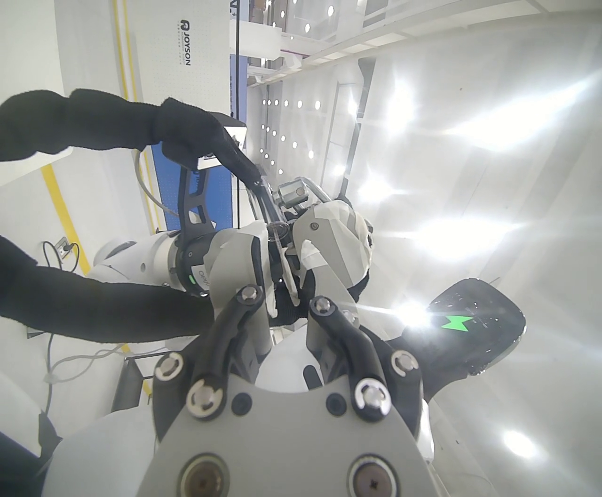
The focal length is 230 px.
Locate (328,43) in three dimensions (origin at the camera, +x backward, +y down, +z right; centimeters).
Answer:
(-493.0, -470.8, 83.1)

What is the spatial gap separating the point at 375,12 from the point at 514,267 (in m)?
5.197

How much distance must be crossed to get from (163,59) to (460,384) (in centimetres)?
646.4

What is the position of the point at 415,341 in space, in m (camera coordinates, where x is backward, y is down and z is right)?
(-0.456, 0.194, 0.256)

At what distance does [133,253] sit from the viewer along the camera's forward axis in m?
0.221

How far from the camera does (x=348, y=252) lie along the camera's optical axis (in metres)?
0.143

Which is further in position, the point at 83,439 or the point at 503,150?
the point at 503,150

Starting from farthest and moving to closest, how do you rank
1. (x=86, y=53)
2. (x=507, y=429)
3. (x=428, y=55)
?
(x=428, y=55), (x=507, y=429), (x=86, y=53)

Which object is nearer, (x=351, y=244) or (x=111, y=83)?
(x=351, y=244)

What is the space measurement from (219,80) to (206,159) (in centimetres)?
280.1

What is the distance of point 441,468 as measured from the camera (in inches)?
164.89

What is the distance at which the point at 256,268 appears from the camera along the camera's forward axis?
0.350 ft

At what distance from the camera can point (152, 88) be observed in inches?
86.24

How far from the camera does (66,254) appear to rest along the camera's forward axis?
1.258 meters

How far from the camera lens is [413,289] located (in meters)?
4.987

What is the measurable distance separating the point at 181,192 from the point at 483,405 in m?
5.530

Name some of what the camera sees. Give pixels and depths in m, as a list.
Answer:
- shiny silver lock (294, 192): 0.150 m

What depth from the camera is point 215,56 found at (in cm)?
216.7
